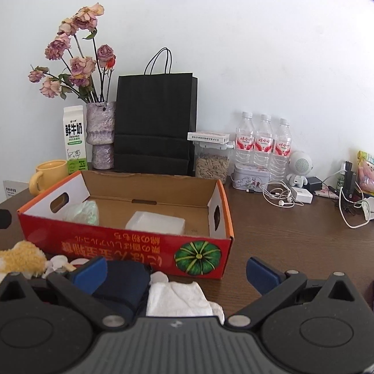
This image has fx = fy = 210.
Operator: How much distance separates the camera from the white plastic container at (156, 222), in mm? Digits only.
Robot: 322
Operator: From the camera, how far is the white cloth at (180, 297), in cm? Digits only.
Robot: 20.7
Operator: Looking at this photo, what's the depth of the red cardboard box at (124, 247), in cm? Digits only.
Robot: 26.1
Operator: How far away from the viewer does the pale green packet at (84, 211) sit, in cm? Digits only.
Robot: 32.0
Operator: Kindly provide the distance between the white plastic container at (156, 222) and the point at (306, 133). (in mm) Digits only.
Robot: 610
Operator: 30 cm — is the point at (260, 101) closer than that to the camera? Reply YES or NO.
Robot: NO
